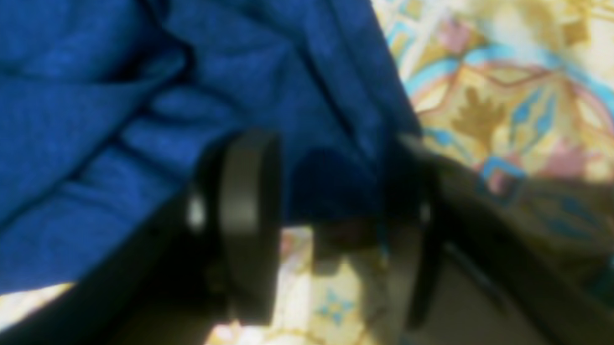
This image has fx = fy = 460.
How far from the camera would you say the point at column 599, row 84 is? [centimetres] 14.4
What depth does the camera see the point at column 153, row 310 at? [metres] 0.072
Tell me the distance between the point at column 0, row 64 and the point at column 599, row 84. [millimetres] 214
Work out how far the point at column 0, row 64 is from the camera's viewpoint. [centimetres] 18.1
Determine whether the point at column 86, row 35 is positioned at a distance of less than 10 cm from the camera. nope
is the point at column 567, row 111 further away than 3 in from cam yep
